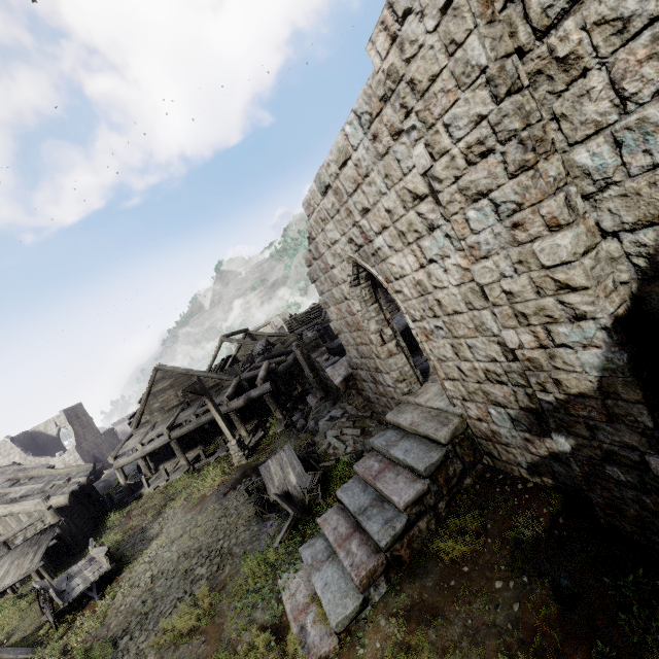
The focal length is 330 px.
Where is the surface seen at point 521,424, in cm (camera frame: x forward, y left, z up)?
(570, -332, -165)

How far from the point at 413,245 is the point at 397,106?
2.18m

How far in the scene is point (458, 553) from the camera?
5.79 meters

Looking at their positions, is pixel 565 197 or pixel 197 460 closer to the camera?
pixel 565 197

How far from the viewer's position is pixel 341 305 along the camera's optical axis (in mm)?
9742

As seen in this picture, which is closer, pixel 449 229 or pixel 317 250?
pixel 449 229

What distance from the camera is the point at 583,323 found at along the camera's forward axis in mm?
3494

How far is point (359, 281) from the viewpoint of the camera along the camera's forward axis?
8430mm

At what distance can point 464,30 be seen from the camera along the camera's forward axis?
9.96 feet

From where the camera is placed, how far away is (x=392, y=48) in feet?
12.3

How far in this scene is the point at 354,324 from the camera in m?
9.64

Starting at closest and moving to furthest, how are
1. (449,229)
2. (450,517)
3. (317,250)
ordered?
1. (449,229)
2. (450,517)
3. (317,250)

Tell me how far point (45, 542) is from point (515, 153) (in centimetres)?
2266

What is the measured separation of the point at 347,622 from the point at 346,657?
1.48 feet

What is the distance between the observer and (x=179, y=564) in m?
10.7

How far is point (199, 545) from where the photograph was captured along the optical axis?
11.2 m

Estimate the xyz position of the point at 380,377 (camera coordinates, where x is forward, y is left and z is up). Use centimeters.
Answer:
(998, -154, -145)

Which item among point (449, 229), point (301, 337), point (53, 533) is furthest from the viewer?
point (301, 337)

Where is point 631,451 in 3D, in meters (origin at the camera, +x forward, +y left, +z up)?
(3.77, -3.46, -1.40)

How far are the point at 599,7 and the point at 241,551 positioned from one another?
40.6 ft

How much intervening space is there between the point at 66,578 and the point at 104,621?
13.2 feet

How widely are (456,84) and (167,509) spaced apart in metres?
19.1

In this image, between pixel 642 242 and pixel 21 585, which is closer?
pixel 642 242
